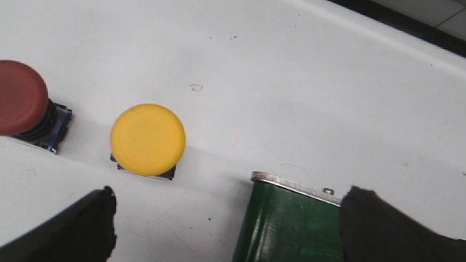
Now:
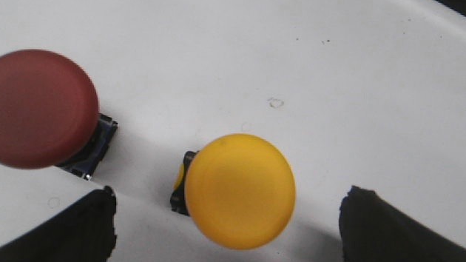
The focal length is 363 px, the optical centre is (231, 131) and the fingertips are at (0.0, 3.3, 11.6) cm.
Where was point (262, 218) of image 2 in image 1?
[161, 154]
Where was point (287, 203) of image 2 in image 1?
[178, 144]
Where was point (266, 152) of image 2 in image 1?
[163, 113]
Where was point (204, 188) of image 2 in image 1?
[121, 139]
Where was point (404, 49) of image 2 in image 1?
[296, 38]
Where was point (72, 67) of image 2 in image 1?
[25, 68]
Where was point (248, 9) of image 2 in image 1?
[169, 16]
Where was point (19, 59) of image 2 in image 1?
out of view
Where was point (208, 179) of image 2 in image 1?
[124, 133]
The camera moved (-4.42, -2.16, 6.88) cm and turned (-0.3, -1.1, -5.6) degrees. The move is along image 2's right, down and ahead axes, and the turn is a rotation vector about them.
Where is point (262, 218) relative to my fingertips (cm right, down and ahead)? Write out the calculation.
In image 1: (161, 154)
Lens distortion: small
Without the rotation = (161, 154) rotated by (0.3, 1.1, 5.6) degrees = (166, 145)
Disparity in x = 166 − 262 = -96 px
Pixels from centre = 166 − 231 = -65 px
Depth = (focal length × move right − pixels from centre × move ahead) ÷ disparity = (363 × (-4.42) − (-65) × 6.88) ÷ (-96) = (-1604.46 − (-447.2)) ÷ (-96) = -1157.26 ÷ (-96) = 12.1 cm
Right of the camera = (x − centre x) × depth ÷ focal length = (262 − 231) × 12.1 ÷ 363 = 1.0 cm
Down from the camera = (y − centre y) × depth ÷ focal length = (218 − 131) × 12.1 ÷ 363 = 2.9 cm
Offset = (right, down, depth) − fingertips = (1.0, 2.9, 12.1) − (0.0, 3.3, 11.6) = (1.0, -0.4, 0.5) cm
Is that point where the fingertips would close? yes
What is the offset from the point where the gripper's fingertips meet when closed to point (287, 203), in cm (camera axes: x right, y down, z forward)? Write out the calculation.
In image 1: (178, 144)
Lens distortion: small
Without the rotation = (178, 144) rotated by (0.3, 1.1, 5.6) degrees = (184, 137)
Disparity in x = 184 − 287 = -103 px
Pixels from centre = 184 − 231 = -47 px
Depth = (focal length × move right − pixels from centre × move ahead) ÷ disparity = (363 × (-4.42) − (-47) × 6.88) ÷ (-103) = (-1604.46 − (-323.36)) ÷ (-103) = -1281.1 ÷ (-103) = 12.4 cm
Right of the camera = (x − centre x) × depth ÷ focal length = (287 − 231) × 12.4 ÷ 363 = 1.9 cm
Down from the camera = (y − centre y) × depth ÷ focal length = (203 − 131) × 12.4 ÷ 363 = 2.5 cm
Offset = (right, down, depth) − fingertips = (1.9, 2.5, 12.4) − (0.0, 3.3, 11.6) = (1.9, -0.8, 0.8) cm
Is that point where the fingertips would close? maybe
